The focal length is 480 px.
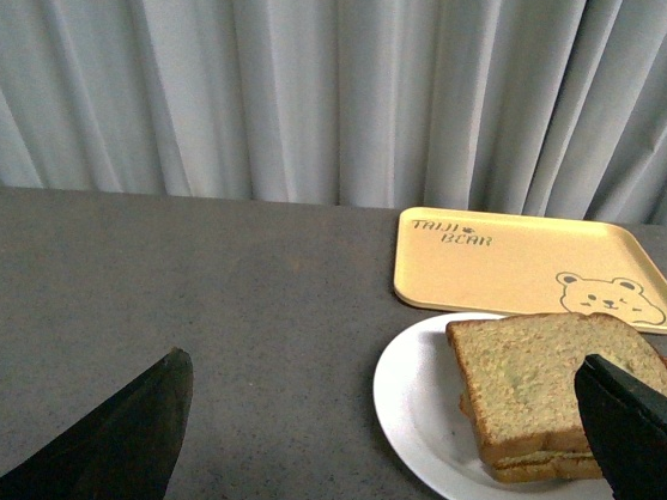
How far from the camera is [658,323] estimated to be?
0.48 m

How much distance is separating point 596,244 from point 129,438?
0.67 meters

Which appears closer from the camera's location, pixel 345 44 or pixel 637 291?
pixel 637 291

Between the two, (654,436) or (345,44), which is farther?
(345,44)

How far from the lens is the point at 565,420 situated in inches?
11.93

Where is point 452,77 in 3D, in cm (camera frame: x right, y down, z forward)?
(14.9, -21.7, 60.4)

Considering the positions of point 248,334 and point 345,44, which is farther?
point 345,44

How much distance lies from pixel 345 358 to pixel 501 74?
16.69 inches

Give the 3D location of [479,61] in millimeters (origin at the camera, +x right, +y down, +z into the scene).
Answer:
(173, -224, 571)

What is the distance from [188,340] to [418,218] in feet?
1.22

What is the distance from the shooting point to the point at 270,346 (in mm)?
455

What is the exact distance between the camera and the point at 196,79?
656mm

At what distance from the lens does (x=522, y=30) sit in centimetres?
58.2

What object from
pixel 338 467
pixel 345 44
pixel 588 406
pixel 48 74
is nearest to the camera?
pixel 588 406

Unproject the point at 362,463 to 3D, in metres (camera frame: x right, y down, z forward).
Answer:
(0.021, 0.155, 0.341)

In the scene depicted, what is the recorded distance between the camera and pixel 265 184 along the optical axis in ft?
2.36

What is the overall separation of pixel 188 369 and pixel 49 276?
55.4 cm

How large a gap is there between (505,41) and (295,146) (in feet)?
0.99

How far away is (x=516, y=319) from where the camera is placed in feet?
1.25

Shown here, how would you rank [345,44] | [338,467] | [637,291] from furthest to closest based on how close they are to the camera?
[345,44], [637,291], [338,467]

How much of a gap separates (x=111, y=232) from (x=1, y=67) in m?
0.28

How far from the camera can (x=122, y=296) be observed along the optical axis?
1.733ft

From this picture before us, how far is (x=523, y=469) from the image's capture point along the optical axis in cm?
31.7
